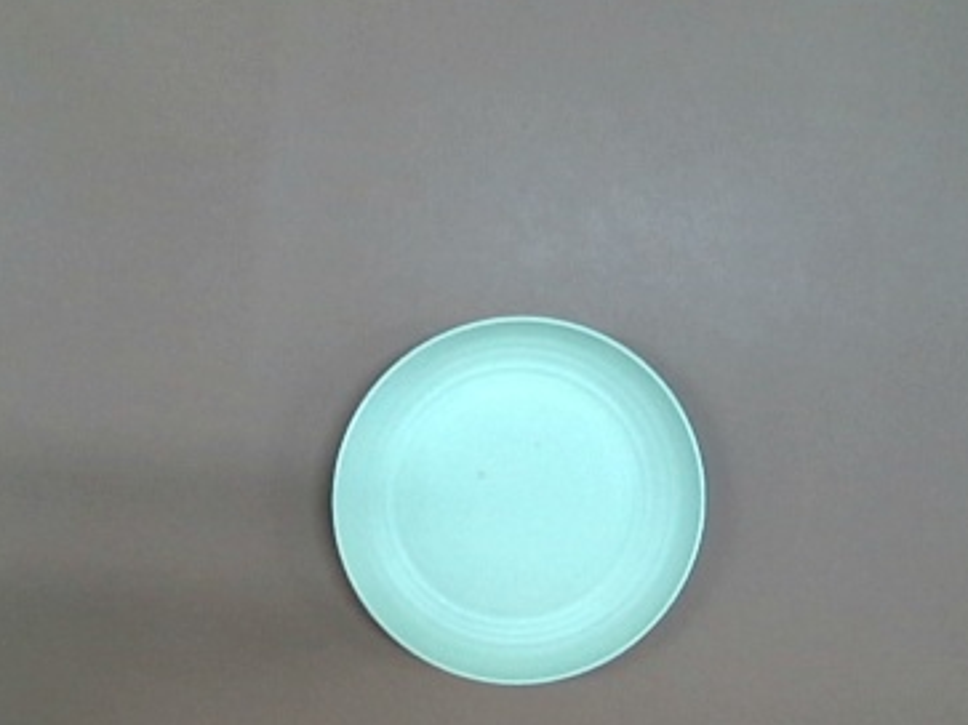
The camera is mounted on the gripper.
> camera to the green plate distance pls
approx. 63.8 centimetres
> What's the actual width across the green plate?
approx. 22.5 centimetres
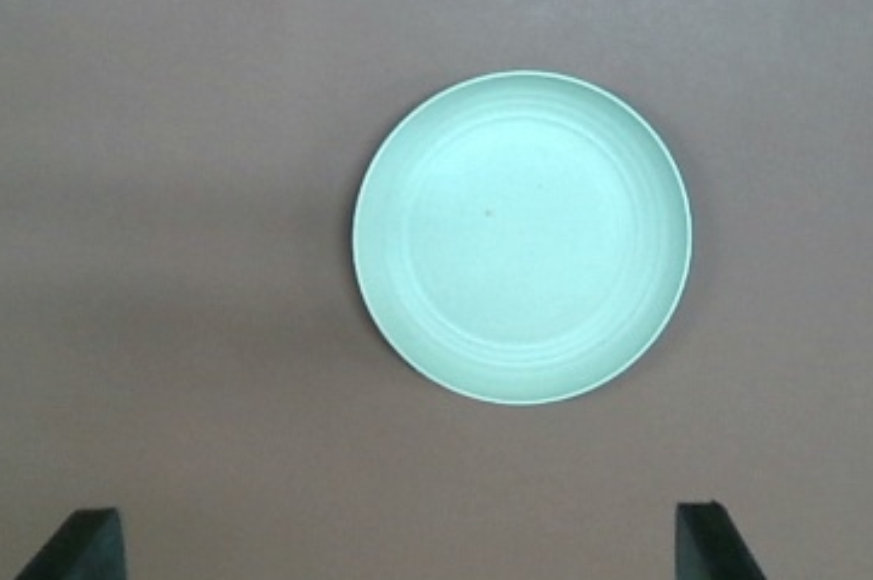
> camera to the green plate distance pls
approx. 63.7 centimetres
